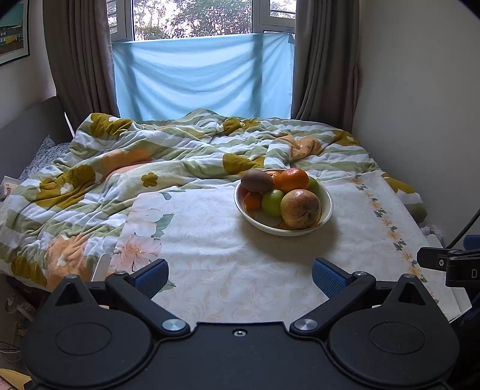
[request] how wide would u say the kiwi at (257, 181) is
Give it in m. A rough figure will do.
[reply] Roughly 0.06 m
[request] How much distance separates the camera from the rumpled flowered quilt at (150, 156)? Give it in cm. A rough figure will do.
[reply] Roughly 91 cm
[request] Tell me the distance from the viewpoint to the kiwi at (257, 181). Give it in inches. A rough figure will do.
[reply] Roughly 16 in
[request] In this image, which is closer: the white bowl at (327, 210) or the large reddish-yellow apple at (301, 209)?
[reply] The large reddish-yellow apple
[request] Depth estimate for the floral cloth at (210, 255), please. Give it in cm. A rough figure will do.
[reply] Roughly 36 cm
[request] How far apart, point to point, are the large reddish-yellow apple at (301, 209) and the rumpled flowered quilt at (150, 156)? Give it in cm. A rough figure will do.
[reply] Roughly 79 cm
